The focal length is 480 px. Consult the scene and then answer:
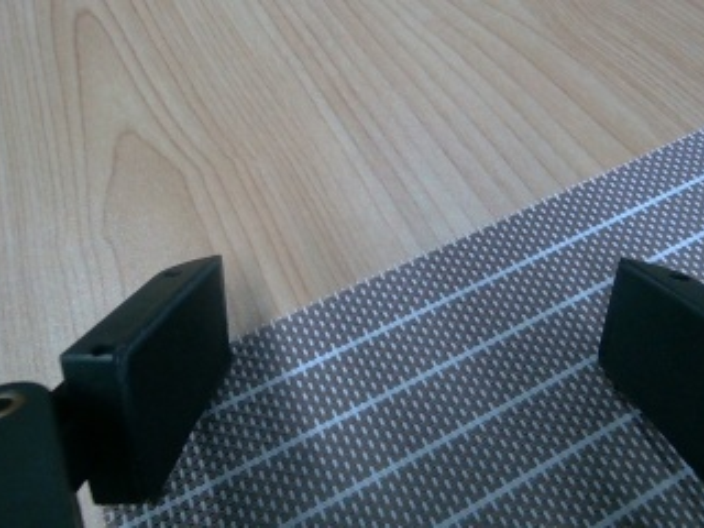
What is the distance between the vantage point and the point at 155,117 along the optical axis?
0.445 feet

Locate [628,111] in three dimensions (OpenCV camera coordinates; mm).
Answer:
(78, -43, 132)

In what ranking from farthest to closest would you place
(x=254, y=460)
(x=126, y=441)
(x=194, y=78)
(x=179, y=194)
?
(x=194, y=78)
(x=179, y=194)
(x=254, y=460)
(x=126, y=441)

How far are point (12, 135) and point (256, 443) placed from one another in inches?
4.37

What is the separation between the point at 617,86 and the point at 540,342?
3.40 inches

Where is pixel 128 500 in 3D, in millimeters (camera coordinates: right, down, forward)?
(-31, 33, 66)

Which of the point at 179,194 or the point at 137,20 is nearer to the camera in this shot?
the point at 179,194

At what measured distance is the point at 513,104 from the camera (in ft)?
0.441

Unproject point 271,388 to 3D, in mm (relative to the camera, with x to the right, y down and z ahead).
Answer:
(-16, 25, 98)

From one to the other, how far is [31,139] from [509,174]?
0.130 metres

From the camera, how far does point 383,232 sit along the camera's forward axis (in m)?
0.115

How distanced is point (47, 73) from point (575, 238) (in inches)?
6.18

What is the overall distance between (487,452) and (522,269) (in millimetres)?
41

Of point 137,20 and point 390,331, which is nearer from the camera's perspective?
point 390,331

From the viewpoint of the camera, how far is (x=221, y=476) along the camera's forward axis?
0.295ft

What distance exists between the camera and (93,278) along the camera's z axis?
0.112 metres

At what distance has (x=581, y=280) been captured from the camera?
106 mm

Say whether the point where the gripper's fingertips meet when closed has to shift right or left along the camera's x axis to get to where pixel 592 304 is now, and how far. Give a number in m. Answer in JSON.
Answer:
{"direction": "right", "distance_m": 0.041}

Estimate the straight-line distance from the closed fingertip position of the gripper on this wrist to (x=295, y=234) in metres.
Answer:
0.030

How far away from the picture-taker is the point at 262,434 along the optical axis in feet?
0.307

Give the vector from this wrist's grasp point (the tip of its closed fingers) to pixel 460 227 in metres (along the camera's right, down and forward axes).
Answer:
(0.014, -0.017, 0.003)

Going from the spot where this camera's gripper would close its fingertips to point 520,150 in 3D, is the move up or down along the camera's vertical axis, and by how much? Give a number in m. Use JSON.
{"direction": "up", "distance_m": 0.039}

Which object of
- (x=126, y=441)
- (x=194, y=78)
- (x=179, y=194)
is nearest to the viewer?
(x=126, y=441)

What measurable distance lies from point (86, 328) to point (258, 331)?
0.125ft

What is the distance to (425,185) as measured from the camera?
0.399 feet

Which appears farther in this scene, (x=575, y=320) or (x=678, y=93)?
(x=678, y=93)

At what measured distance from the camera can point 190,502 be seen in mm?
88
